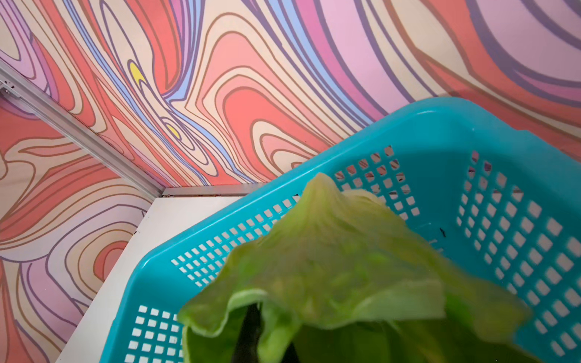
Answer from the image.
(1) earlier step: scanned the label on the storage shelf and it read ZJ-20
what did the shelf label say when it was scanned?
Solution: it said ZJ-20
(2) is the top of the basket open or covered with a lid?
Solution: the top of the basket is open.
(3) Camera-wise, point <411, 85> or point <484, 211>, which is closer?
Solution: point <484, 211>
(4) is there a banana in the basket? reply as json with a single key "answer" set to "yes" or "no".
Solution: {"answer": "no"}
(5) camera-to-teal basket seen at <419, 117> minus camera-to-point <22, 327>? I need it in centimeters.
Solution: -25.1
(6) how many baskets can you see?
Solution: there is one basket.
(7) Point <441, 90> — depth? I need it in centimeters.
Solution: 23.2
